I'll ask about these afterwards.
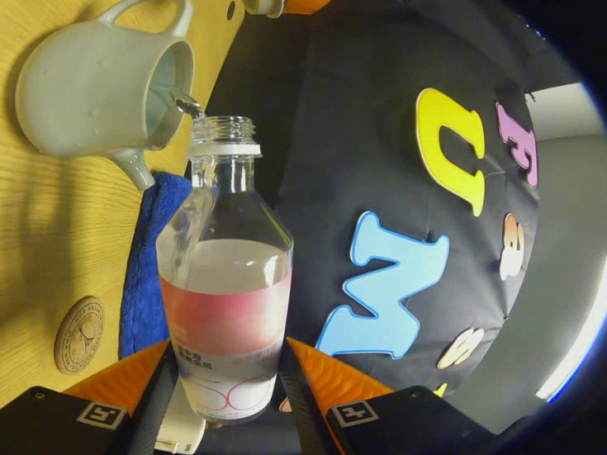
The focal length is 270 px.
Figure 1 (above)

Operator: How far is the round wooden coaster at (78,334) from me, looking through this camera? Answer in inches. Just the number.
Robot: 5.6
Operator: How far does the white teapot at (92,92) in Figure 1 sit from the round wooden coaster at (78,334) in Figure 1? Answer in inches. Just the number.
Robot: 8.6
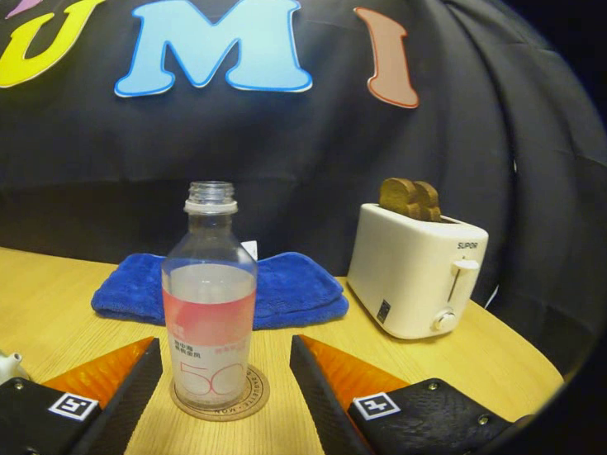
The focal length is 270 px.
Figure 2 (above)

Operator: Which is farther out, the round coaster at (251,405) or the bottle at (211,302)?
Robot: round coaster
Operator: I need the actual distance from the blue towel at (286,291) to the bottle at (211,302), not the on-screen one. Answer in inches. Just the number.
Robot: 9.1
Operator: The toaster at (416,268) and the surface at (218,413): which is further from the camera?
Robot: toaster at (416,268)
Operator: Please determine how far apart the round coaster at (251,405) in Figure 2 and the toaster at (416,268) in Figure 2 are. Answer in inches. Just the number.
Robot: 8.9
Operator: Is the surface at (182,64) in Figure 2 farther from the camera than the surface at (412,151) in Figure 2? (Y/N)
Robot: N
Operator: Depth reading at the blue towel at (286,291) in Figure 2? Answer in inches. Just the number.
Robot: 13.7
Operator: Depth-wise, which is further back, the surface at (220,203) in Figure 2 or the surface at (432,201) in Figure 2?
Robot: surface at (432,201) in Figure 2
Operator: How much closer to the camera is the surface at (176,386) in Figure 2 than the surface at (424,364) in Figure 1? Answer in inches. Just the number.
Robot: 19.6
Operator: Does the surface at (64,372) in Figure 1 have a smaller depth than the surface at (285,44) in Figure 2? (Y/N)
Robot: Y
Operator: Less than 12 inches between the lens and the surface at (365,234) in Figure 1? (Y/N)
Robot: N
